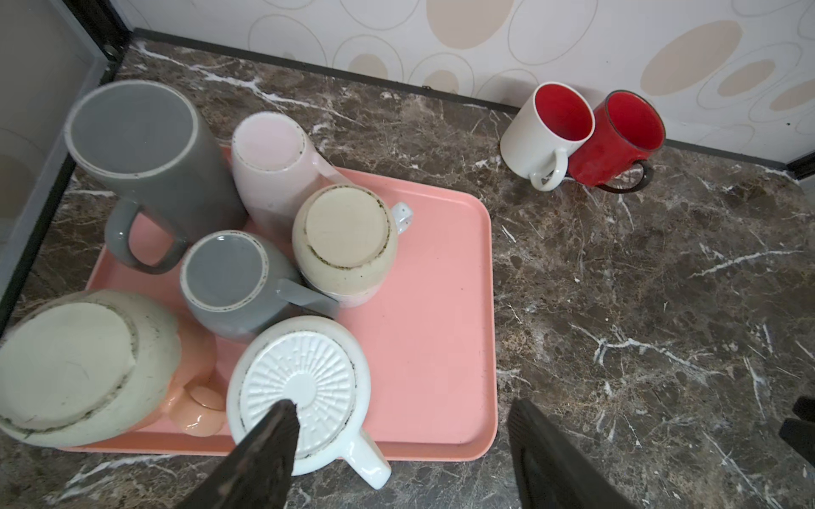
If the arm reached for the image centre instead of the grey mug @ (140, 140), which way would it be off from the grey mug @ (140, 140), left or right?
right
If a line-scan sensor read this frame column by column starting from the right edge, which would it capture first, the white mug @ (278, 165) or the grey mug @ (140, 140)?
the white mug
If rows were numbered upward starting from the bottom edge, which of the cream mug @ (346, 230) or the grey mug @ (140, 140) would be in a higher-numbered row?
the grey mug
